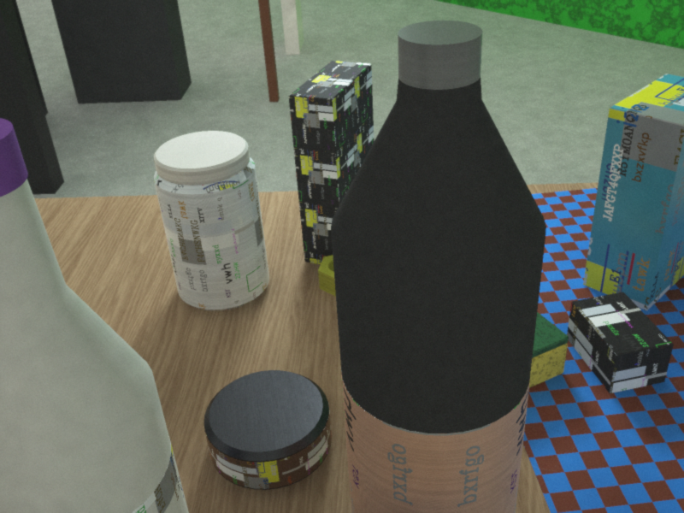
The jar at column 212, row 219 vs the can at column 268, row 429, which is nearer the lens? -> the can
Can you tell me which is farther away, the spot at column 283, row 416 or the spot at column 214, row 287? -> the spot at column 214, row 287
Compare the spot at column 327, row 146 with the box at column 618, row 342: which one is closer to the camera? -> the box at column 618, row 342
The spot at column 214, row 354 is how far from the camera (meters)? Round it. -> about 0.60 m
